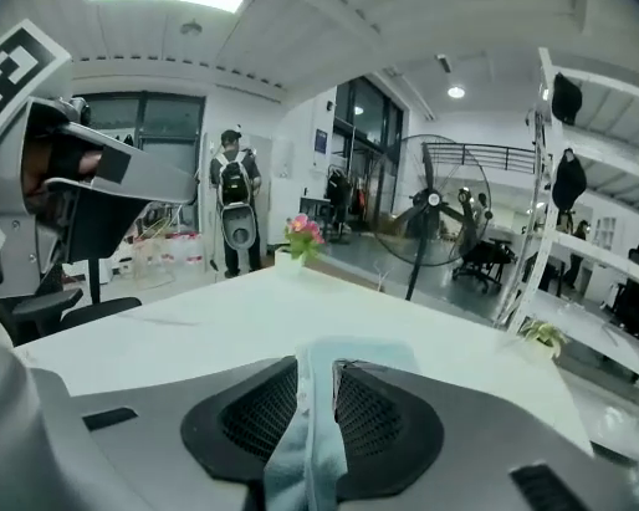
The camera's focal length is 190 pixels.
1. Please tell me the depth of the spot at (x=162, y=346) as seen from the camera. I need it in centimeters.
18.8 cm.
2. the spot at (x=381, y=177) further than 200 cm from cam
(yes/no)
No.
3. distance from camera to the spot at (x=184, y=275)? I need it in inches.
79.3 in.
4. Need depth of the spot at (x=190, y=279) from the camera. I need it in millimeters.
1951 mm.
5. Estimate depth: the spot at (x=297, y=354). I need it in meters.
0.223 m.
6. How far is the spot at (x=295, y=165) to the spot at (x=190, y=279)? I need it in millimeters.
2492 mm.
